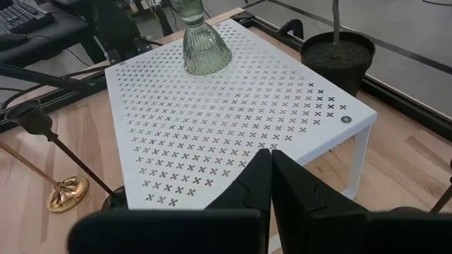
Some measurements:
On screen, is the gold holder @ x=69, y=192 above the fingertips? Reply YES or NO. NO.
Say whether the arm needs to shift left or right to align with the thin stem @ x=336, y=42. Right.
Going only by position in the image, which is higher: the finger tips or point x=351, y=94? Point x=351, y=94.
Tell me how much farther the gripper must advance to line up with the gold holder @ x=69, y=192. 9.7 inches.
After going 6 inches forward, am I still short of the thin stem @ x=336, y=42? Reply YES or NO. YES.
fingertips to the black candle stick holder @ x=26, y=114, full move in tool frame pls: Left 9.1 inches / down 1.1 inches / forward 5.3 inches.
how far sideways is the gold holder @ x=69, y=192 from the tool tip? Left 12.2 inches.
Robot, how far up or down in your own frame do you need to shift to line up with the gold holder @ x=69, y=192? Down 8.2 inches.
